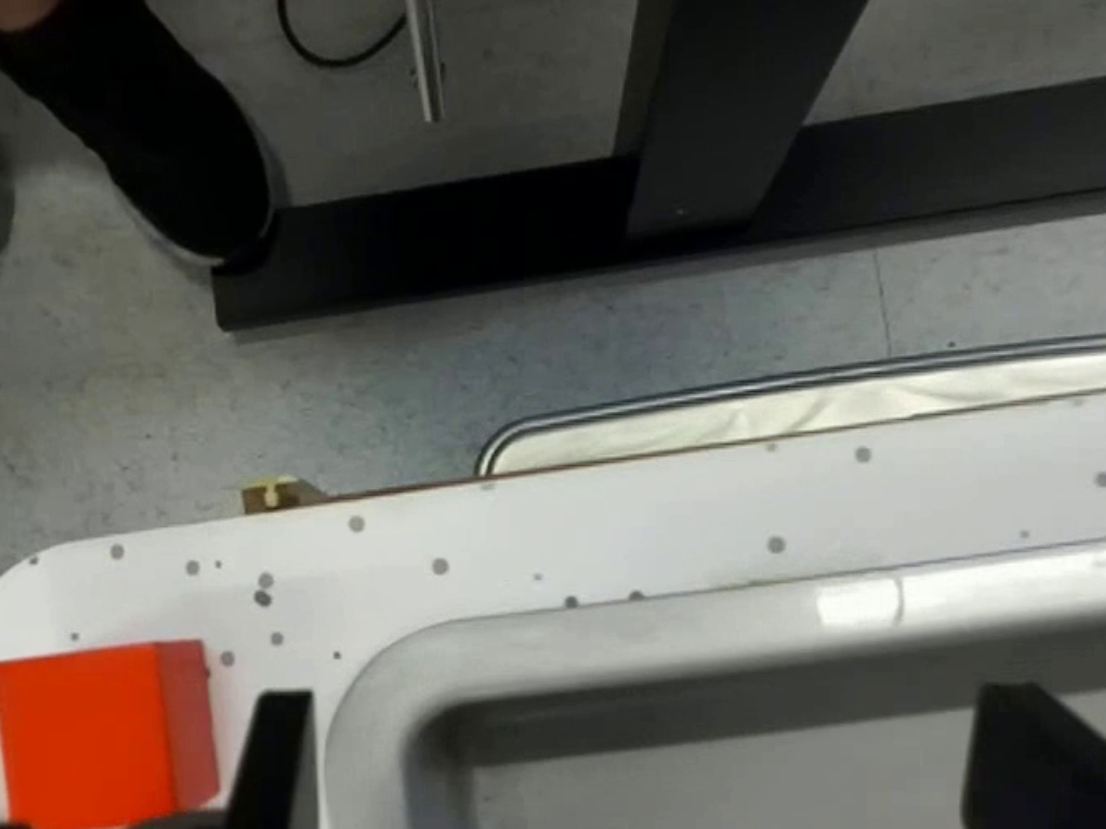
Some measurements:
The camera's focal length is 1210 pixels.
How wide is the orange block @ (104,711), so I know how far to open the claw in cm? 3.5
